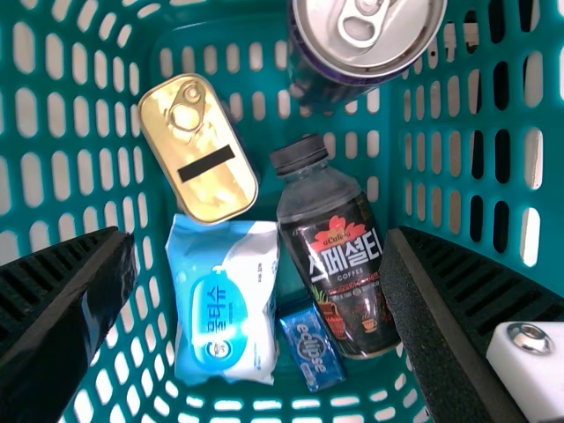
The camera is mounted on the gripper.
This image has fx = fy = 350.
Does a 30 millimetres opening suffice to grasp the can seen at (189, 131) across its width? No.
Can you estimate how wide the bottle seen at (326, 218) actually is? 60 millimetres.
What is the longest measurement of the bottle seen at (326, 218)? 160 millimetres.
